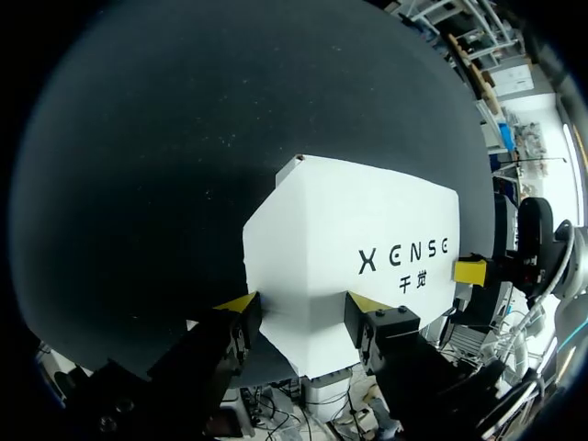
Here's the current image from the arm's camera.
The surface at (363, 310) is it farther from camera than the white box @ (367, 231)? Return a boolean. false
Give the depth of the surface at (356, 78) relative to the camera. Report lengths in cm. Looks like 17 centimeters.
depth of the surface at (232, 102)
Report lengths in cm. 12 centimeters or so.
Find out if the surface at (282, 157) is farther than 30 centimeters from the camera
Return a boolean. false
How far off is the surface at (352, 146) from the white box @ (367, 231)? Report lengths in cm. 9 centimeters or so.
